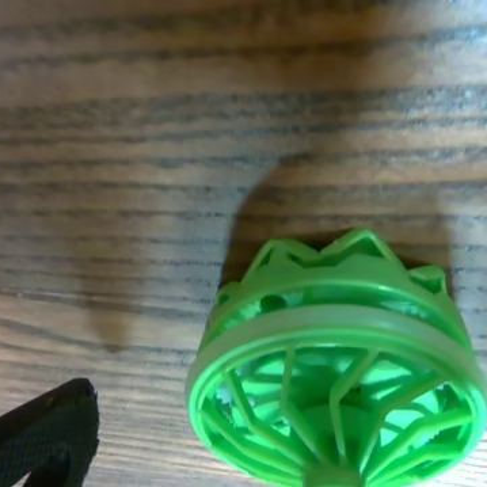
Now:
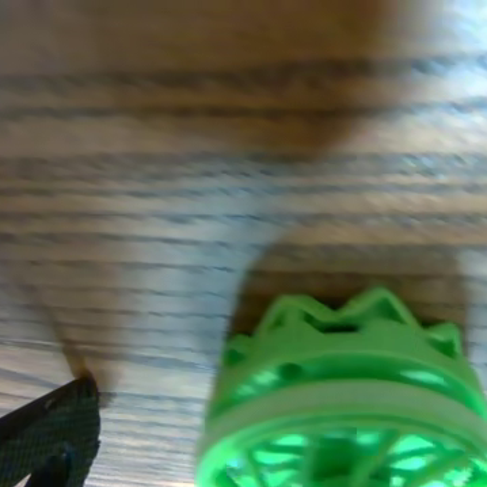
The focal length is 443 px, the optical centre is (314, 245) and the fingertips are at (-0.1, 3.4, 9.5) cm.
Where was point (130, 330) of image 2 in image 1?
[132, 279]
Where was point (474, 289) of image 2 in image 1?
[455, 231]
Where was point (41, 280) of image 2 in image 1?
[46, 230]
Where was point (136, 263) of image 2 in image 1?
[131, 211]
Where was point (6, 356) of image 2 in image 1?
[20, 308]
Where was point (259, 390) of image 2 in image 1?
[242, 321]
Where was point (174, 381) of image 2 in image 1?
[174, 332]
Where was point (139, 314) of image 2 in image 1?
[138, 262]
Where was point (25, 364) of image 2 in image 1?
[38, 317]
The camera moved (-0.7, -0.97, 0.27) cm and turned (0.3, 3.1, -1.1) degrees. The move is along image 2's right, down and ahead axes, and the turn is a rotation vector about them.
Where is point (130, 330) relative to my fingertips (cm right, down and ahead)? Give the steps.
Match in image 1: (132, 279)
Lens distortion: small
With the camera's turn undone = (132, 279) rotated by (-0.3, -3.1, 1.1) degrees = (103, 278)
Disparity in y = 278 - 330 = -52 px
Pixels from centre = 278 - 245 = 33 px
Depth = (focal length * move down - pixels from centre * move ahead) / disparity = (443 * (-0.97) - 33 * 0.27) / (-52) = (-429.71 - 8.91) / (-52) = -438.62 / (-52) = 8.4 cm
Right of the camera = (x - centre x) * depth / focal length = (130 - 314) * 8.4 / 443 = -3.5 cm
Down from the camera = (y - centre y) * depth / focal length = (330 - 245) * 8.4 / 443 = 1.6 cm
From the fingertips = (right, down, depth) - fingertips = (-3.5, 1.6, 8.4) - (-0.1, 3.4, 9.5) = (-3.4, -1.8, -1.1) cm
If I closed now, would that point be between the fingertips? no
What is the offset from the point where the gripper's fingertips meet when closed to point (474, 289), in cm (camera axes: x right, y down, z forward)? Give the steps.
Match in image 1: (455, 231)
Lens distortion: small
With the camera's turn undone = (455, 231) rotated by (-0.3, -3.1, 1.1) degrees = (429, 236)
Disparity in y = 236 - 289 = -53 px
Pixels from centre = 236 - 245 = -9 px
Depth = (focal length * move down - pixels from centre * move ahead) / disparity = (443 * (-0.97) - (-9) * 0.27) / (-53) = (-429.71 - (-2.43)) / (-53) = -427.28 / (-53) = 8.1 cm
Right of the camera = (x - centre x) * depth / focal length = (474 - 314) * 8.1 / 443 = 2.9 cm
Down from the camera = (y - centre y) * depth / focal length = (289 - 245) * 8.1 / 443 = 0.8 cm
From the fingertips = (right, down, depth) - fingertips = (2.9, 0.8, 8.1) - (-0.1, 3.4, 9.5) = (3.0, -2.6, -1.4) cm
If I closed now, would that point be between the fingertips? no
